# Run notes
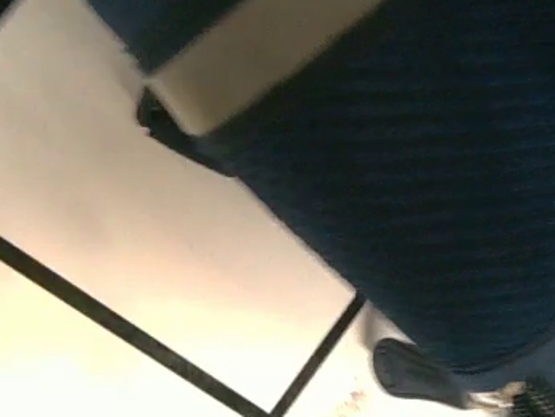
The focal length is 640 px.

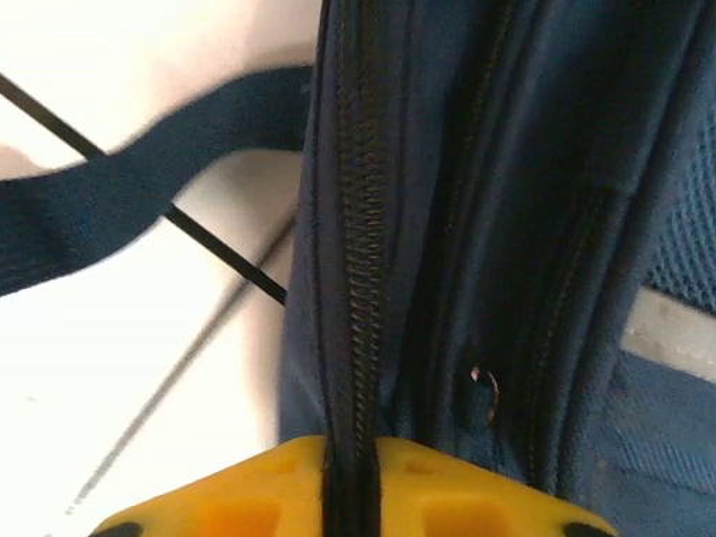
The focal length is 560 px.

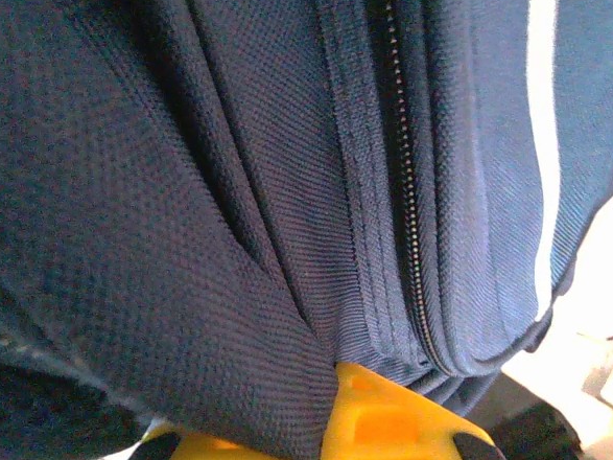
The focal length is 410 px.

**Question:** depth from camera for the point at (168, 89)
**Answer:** roughly 0.061 metres

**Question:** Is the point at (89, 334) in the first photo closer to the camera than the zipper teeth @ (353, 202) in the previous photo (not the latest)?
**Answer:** no

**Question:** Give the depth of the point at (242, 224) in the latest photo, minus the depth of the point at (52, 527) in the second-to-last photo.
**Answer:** -0.071 metres

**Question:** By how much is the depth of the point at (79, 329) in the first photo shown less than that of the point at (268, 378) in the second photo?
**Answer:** 0.020 metres

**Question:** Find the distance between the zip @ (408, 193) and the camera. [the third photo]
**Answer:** roughly 0.089 metres

